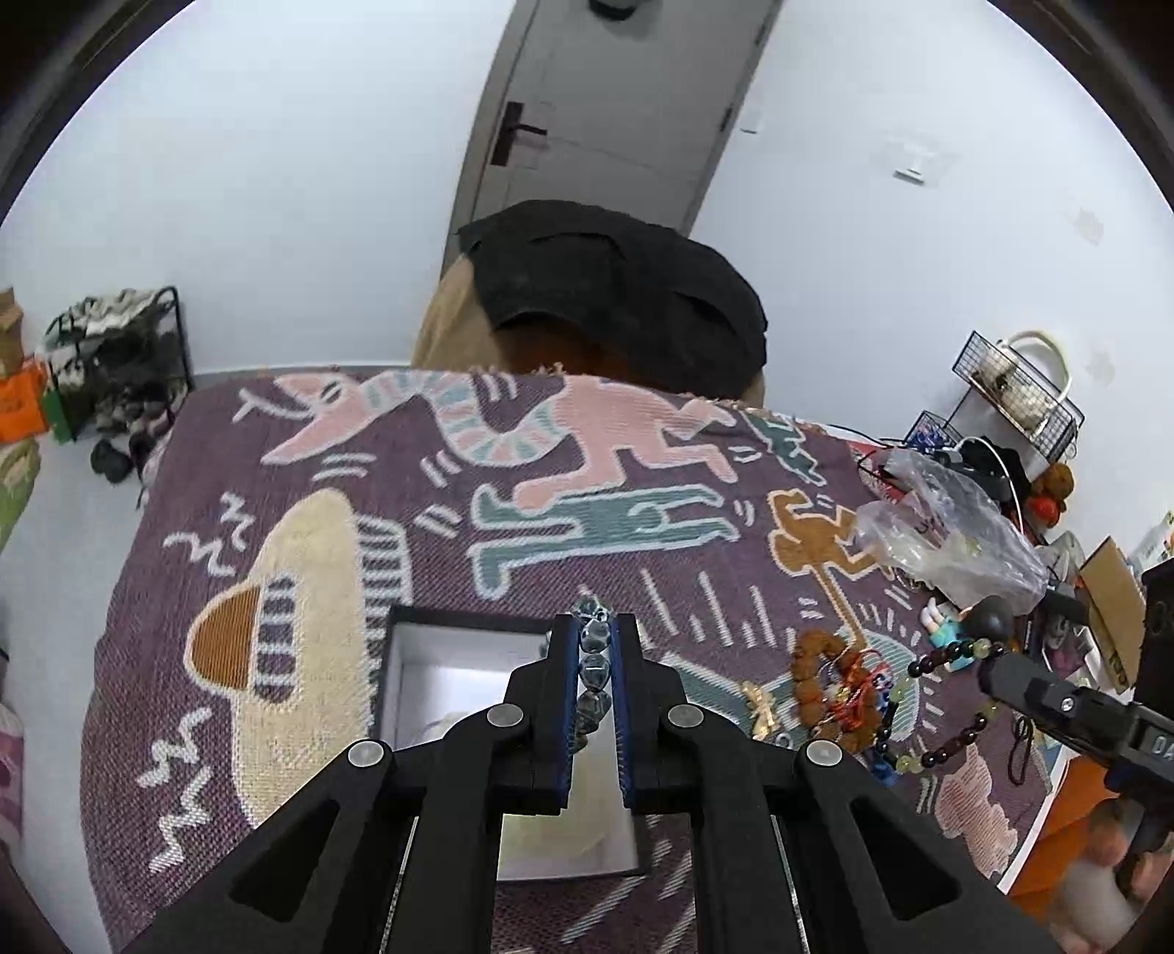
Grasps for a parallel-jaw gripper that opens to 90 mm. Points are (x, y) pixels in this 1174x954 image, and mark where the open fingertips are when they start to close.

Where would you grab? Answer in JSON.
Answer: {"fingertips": [[437, 693], [454, 601]]}

